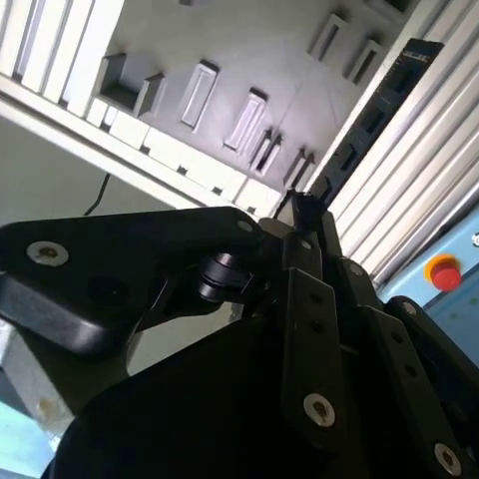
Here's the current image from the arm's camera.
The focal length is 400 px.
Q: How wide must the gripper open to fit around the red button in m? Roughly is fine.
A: 0.03 meters
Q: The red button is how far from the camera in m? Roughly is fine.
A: 0.39 meters
